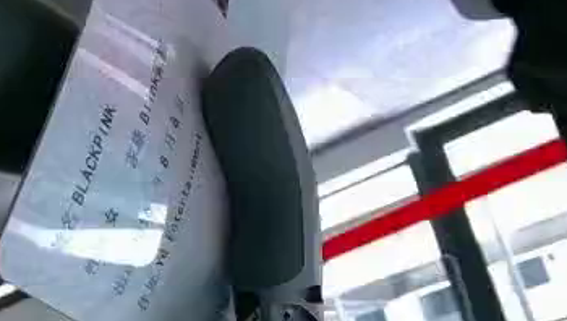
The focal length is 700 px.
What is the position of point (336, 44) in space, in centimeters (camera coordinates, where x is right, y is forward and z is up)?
(18.9, 261.1, 41.3)

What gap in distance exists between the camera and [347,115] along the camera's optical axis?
3351mm

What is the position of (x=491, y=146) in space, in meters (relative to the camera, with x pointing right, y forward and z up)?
(1.092, 3.738, 0.064)

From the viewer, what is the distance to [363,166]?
11.913 ft

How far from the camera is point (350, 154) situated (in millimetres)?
3671

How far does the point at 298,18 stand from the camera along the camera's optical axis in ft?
7.762

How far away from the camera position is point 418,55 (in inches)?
115.24

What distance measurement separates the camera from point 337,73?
2857 mm

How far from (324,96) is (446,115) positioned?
857mm

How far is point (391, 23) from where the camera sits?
2.559 meters

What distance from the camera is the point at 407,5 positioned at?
2.466 meters

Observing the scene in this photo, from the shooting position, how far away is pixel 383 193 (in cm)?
397.0

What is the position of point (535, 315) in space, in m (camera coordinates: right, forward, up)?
(1.261, 3.468, -0.779)

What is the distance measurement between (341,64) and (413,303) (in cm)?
162.5
